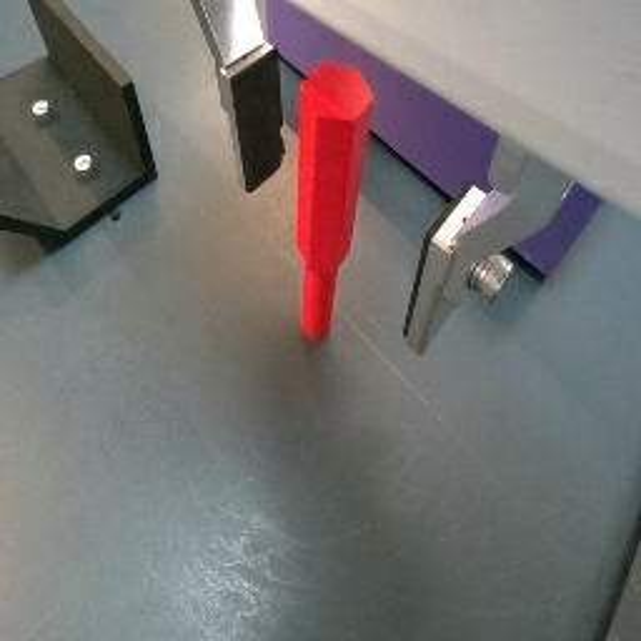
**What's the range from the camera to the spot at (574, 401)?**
Roughly 19.1 cm.

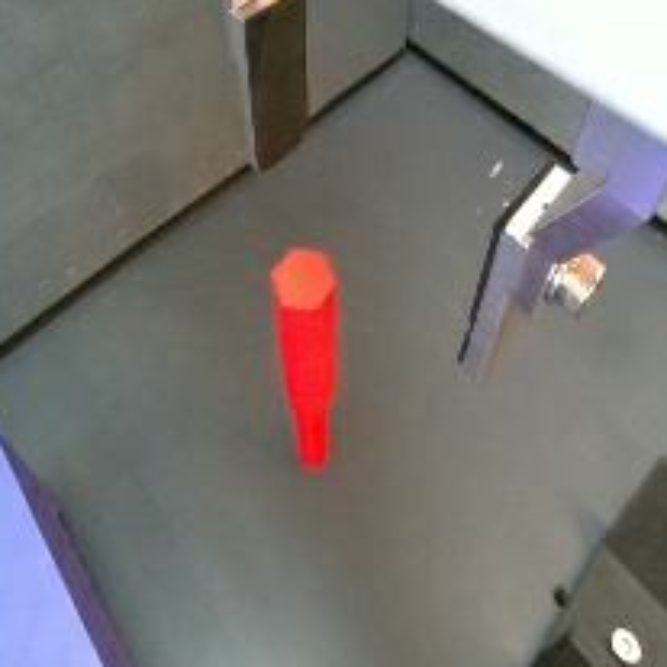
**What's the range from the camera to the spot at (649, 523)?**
Roughly 21.5 cm.

